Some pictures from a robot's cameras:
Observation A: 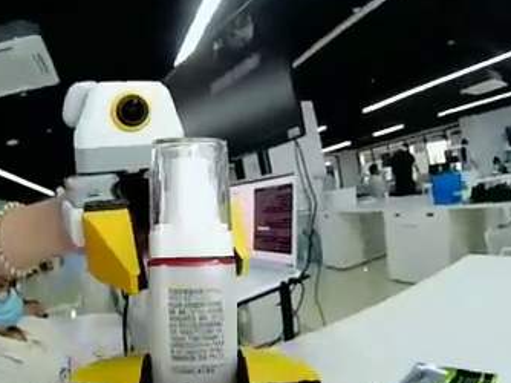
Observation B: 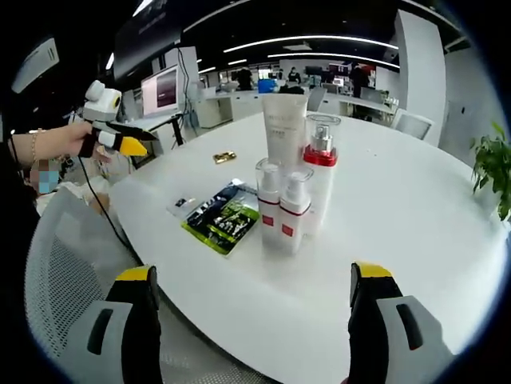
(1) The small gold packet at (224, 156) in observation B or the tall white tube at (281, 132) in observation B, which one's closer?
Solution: the tall white tube
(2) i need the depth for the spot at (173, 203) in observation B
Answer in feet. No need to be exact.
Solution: roughly 1 ft
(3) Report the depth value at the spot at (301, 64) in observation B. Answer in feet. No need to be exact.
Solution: roughly 13 ft
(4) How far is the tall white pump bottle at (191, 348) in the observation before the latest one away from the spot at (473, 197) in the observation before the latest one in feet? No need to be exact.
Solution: roughly 9 ft
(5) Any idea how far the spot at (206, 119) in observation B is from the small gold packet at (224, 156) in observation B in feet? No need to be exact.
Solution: roughly 12 ft
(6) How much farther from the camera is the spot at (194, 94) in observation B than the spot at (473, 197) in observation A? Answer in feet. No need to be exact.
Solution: 3 ft
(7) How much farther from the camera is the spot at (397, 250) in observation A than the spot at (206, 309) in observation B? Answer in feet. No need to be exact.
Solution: 9 ft
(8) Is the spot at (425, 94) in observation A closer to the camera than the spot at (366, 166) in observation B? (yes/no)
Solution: no
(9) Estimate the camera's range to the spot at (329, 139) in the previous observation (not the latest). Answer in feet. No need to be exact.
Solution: roughly 18 ft
